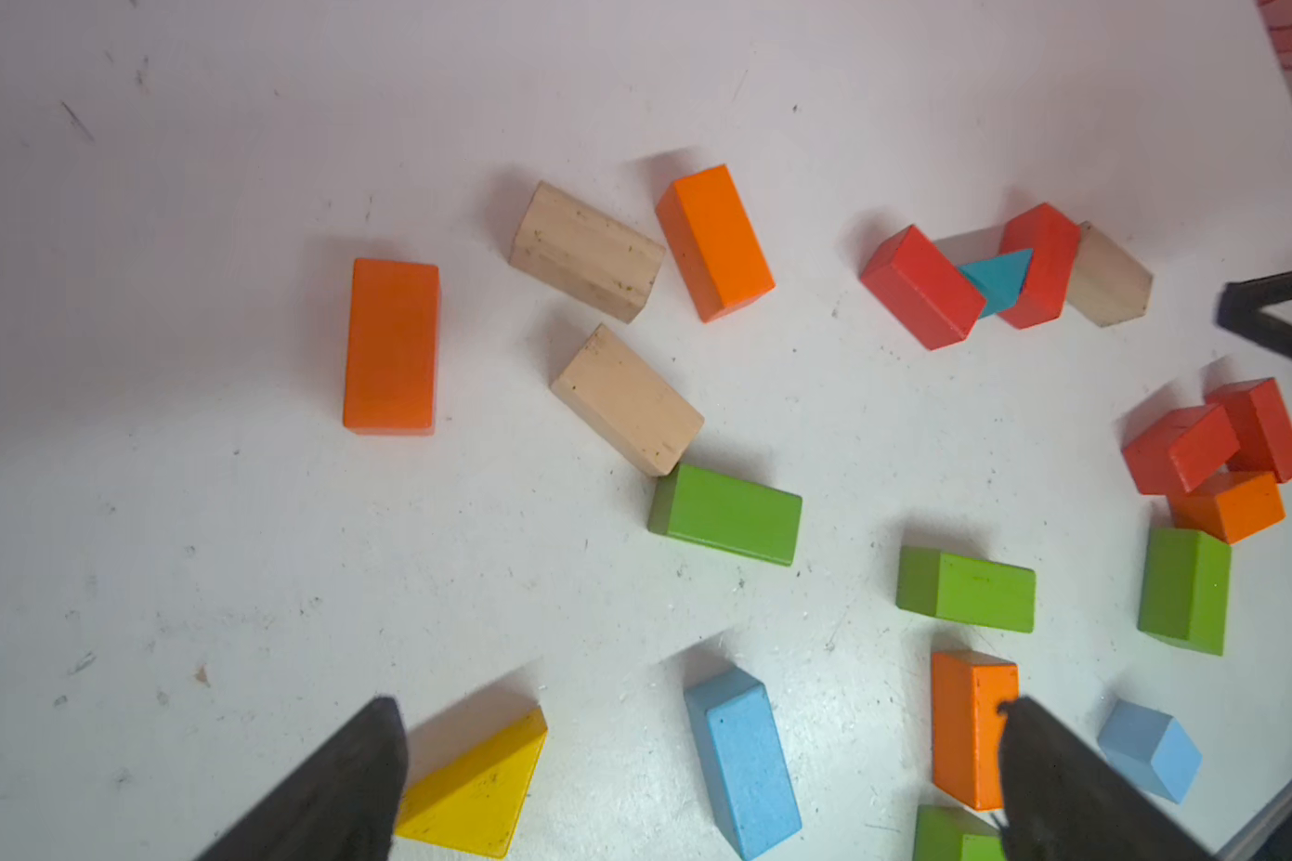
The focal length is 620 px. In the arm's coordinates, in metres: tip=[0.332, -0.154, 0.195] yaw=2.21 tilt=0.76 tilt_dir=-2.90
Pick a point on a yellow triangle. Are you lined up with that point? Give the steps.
Yellow triangle: at (463, 804)
Spot straight below the gripper: (541, 602)
Error right in the image ≈ -0.026 m
Error up in the image ≈ -0.059 m
Image right, in the arm's axes = (cos(yaw), sin(yaw)) = (cos(2.21), sin(2.21)) = (-0.597, 0.803)
Image up, in the arm's axes = (-sin(yaw), cos(yaw)) = (-0.803, -0.597)
Move = error right * image right + error up * image up = -0.026 * (-0.597, 0.803) + (-0.059) * (-0.803, -0.597) = (0.063, 0.014) m
Target = tip + move = (0.332, -0.154) + (0.063, 0.014) = (0.395, -0.140) m
Length of the move = sqrt(0.063^2 + 0.014^2) = 0.065 m
Lined up (within 0.02 m)? 0.065 >= 0.02, so no
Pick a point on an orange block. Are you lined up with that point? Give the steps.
Orange block: at (711, 240)
Spot straight below the gripper: (541, 602)
Error right in the image ≈ 0.065 m
Error up in the image ≈ 0.150 m
Image right, in the arm's axes = (cos(yaw), sin(yaw)) = (cos(2.21), sin(2.21)) = (-0.597, 0.803)
Image up, in the arm's axes = (-sin(yaw), cos(yaw)) = (-0.803, -0.597)
Move = error right * image right + error up * image up = 0.065 * (-0.597, 0.803) + 0.150 * (-0.803, -0.597) = (-0.159, -0.037) m
Target = tip + move = (0.332, -0.154) + (-0.159, -0.037) = (0.173, -0.191) m
Length of the move = sqrt((-0.159)^2 + (-0.037)^2) = 0.163 m
Lined up (within 0.02 m)? 0.163 >= 0.02, so no
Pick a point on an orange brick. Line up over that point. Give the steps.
Orange brick: at (972, 681)
Spot straight below the gripper: (541, 602)
Error right in the image ≈ 0.199 m
Error up in the image ≈ -0.037 m
Image right, in the arm's axes = (cos(yaw), sin(yaw)) = (cos(2.21), sin(2.21)) = (-0.597, 0.803)
Image up, in the arm's axes = (-sin(yaw), cos(yaw)) = (-0.803, -0.597)
Move = error right * image right + error up * image up = 0.199 * (-0.597, 0.803) + (-0.037) * (-0.803, -0.597) = (-0.089, 0.182) m
Target = tip + move = (0.332, -0.154) + (-0.089, 0.182) = (0.243, 0.028) m
Length of the move = sqrt((-0.089)^2 + 0.182^2) = 0.203 m
Lined up already (within 0.02 m)? 0.203 >= 0.02, so no
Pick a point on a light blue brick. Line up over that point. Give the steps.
Light blue brick: at (730, 704)
Spot straight below the gripper: (541, 602)
Error right in the image ≈ 0.075 m
Error up in the image ≈ -0.037 m
Image right, in the arm's axes = (cos(yaw), sin(yaw)) = (cos(2.21), sin(2.21)) = (-0.597, 0.803)
Image up, in the arm's axes = (-sin(yaw), cos(yaw)) = (-0.803, -0.597)
Move = error right * image right + error up * image up = 0.075 * (-0.597, 0.803) + (-0.037) * (-0.803, -0.597) = (-0.015, 0.082) m
Target = tip + move = (0.332, -0.154) + (-0.015, 0.082) = (0.317, -0.072) m
Length of the move = sqrt((-0.015)^2 + 0.082^2) = 0.083 m
Lined up already (within 0.02 m)? 0.083 >= 0.02, so no
